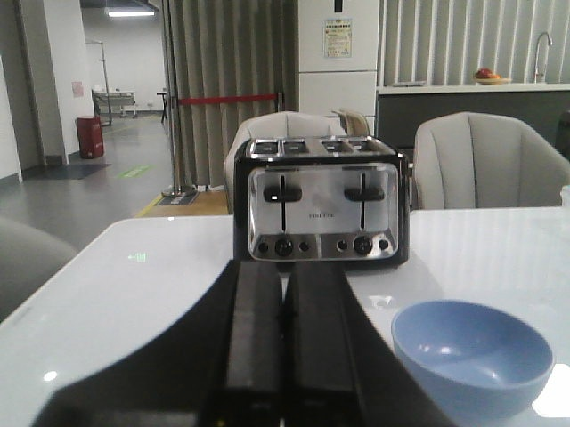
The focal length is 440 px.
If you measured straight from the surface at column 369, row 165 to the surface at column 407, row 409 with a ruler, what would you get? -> About 559 millimetres apart.
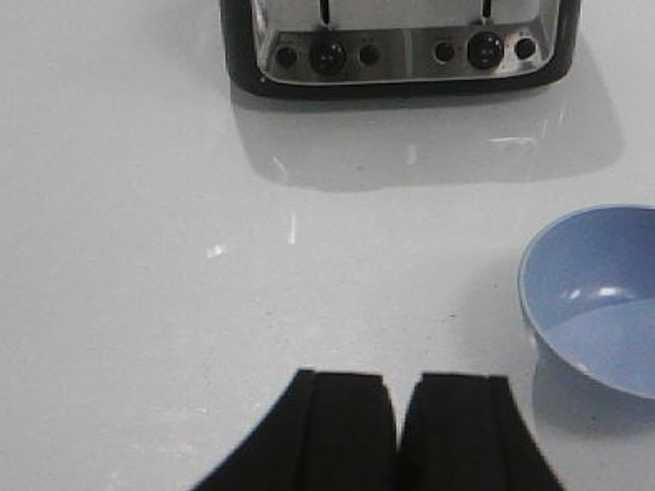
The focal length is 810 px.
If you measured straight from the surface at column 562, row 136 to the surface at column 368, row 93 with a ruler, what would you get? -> About 149 millimetres apart.
